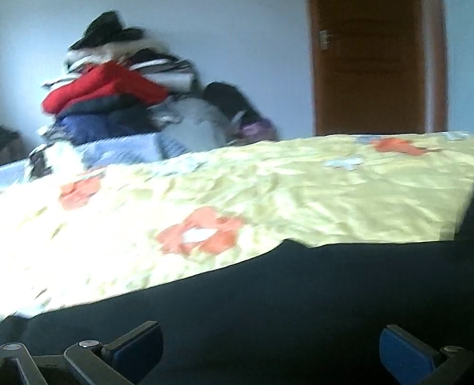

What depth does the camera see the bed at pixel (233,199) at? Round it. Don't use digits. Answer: forty-one centimetres
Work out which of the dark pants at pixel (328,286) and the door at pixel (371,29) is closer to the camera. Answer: the dark pants
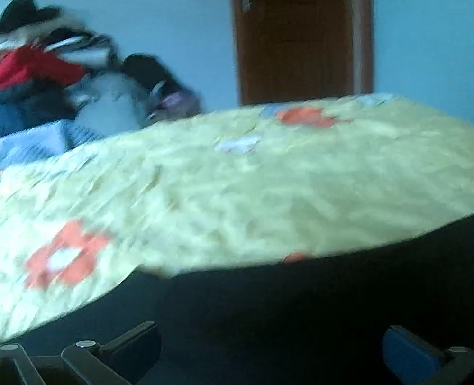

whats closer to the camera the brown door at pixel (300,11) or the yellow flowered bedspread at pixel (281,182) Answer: the yellow flowered bedspread
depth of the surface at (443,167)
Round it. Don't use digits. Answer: thirty-four centimetres
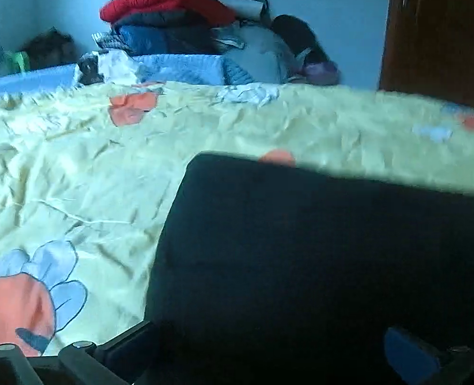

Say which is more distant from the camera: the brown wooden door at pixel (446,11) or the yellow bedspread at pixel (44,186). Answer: the brown wooden door
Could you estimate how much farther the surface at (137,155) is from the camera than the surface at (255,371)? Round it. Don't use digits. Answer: twenty-two centimetres
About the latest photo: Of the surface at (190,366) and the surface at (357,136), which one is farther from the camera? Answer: the surface at (357,136)
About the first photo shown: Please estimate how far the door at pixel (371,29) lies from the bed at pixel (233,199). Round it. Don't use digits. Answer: two hundred thirty-two centimetres
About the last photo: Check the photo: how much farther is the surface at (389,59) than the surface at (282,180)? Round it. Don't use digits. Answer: one hundred eighty-five centimetres
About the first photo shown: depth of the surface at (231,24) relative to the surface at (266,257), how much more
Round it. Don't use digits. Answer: one hundred ninety-nine centimetres
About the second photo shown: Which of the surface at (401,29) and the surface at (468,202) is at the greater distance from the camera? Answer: the surface at (401,29)
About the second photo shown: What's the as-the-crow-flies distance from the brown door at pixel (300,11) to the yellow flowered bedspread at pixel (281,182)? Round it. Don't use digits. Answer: two hundred twenty-six centimetres
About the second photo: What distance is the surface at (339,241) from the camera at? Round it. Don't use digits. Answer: twenty-five centimetres
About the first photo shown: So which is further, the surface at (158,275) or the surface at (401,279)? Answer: the surface at (158,275)
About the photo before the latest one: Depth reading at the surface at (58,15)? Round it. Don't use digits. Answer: one hundred eighty-four centimetres
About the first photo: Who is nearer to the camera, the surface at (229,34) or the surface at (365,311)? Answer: the surface at (365,311)
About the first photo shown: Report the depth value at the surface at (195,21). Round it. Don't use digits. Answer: two hundred twenty-four centimetres
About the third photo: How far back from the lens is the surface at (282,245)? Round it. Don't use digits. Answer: nineteen centimetres
